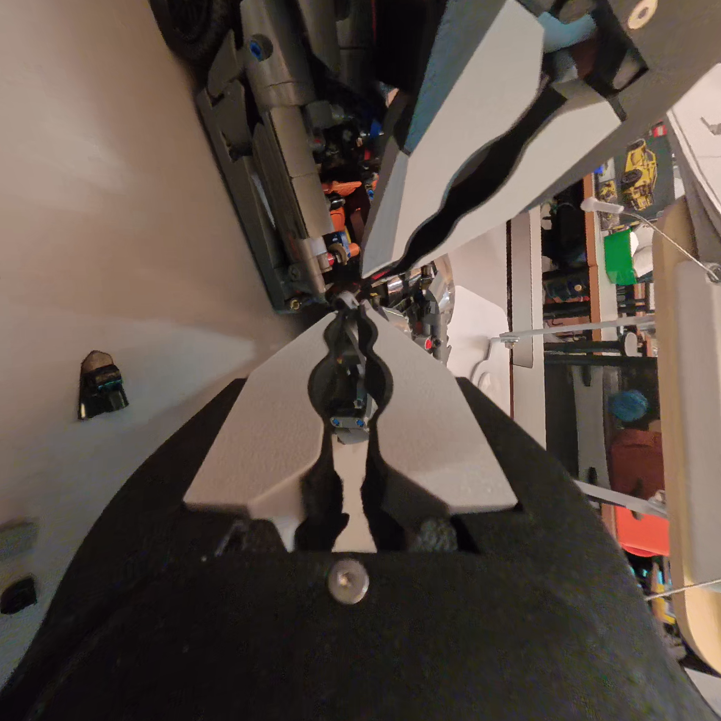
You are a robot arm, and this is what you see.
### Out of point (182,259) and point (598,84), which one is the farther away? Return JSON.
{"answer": "point (182,259)"}

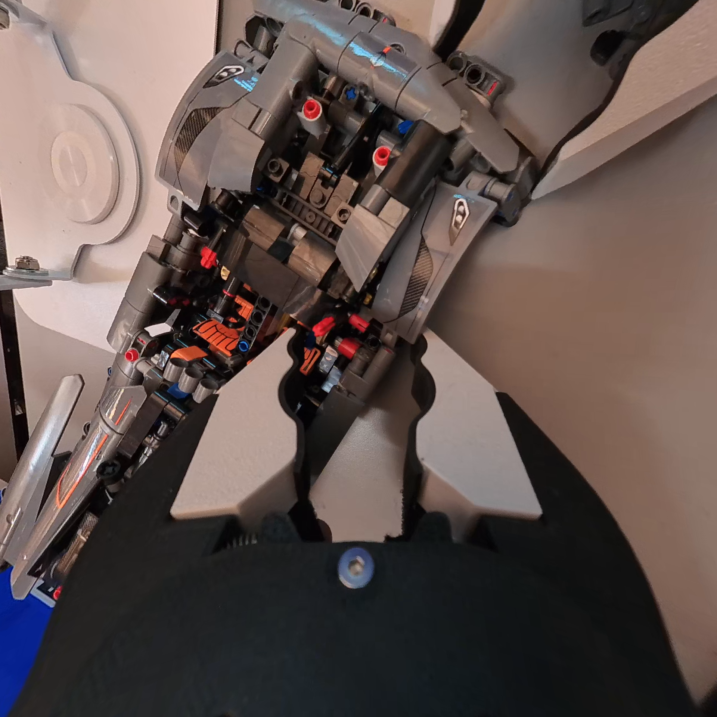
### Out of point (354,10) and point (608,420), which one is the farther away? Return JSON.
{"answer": "point (608,420)"}

